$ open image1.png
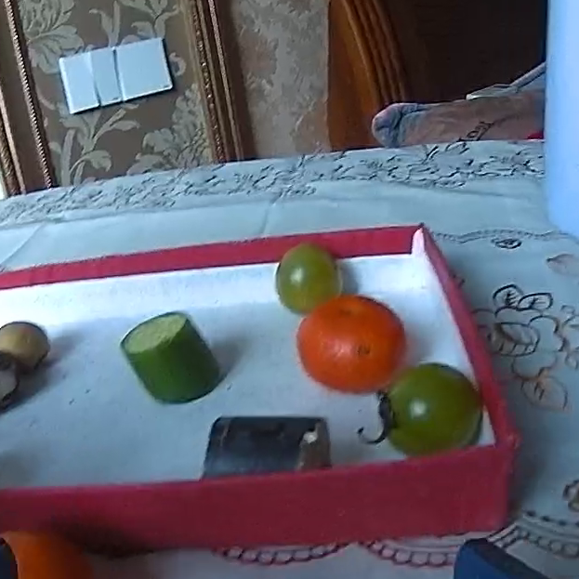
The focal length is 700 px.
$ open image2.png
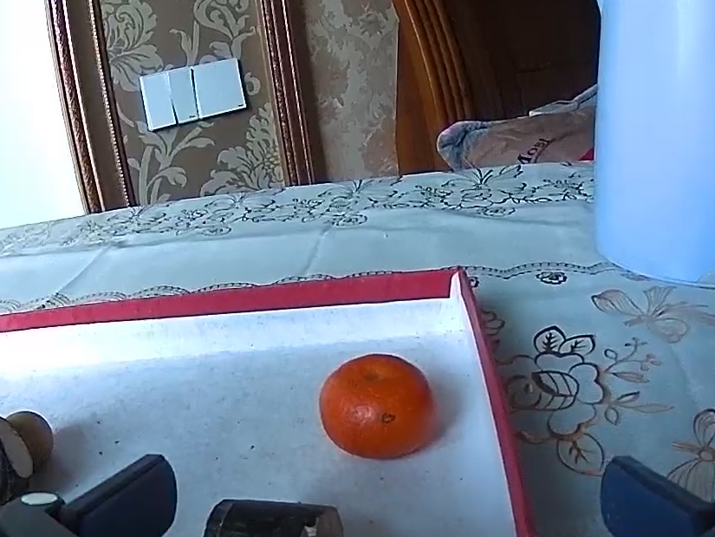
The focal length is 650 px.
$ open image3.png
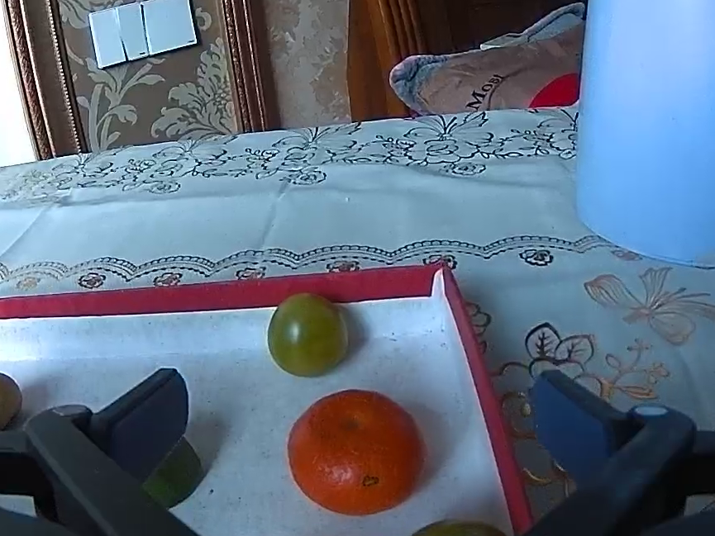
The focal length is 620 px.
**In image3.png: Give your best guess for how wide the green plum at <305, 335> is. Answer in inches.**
1.3 inches.

